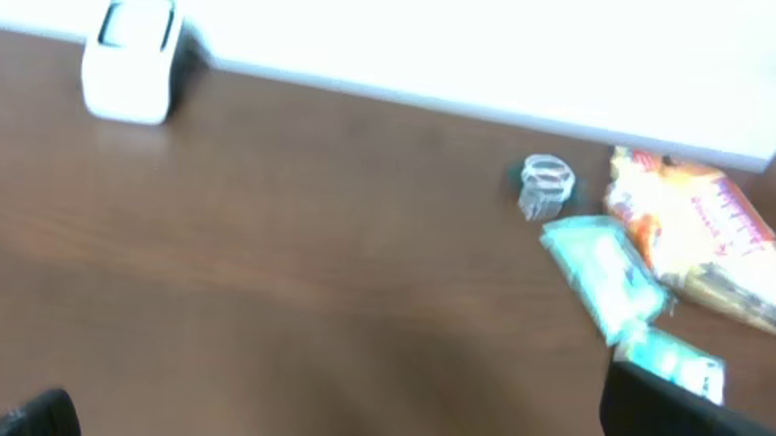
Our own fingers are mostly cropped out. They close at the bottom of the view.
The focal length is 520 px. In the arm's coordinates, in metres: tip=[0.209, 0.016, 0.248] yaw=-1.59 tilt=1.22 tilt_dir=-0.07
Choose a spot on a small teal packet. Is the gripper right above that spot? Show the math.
Small teal packet: at (651, 348)
Where the gripper would land: below the image
Error right in the image ≈ 0.298 m
Error up in the image ≈ 0.188 m
Image right, in the arm's axes = (cos(yaw), sin(yaw)) = (cos(-1.59), sin(-1.59)) = (-0.019, -1.000)
Image up, in the arm's axes = (-sin(yaw), cos(yaw)) = (1.000, -0.019)
Move = error right × image right + error up × image up = 0.298 × (-0.019, -1.000) + 0.188 × (1.000, -0.019) = (0.182, -0.302) m
New position = tip + move = (0.209, 0.016) + (0.182, -0.302) = (0.391, -0.286) m
Length of the move = √(0.182² + (-0.302)²) = 0.353 m
Lined up (within 0.02 m)? 0.353 ≥ 0.02, so no
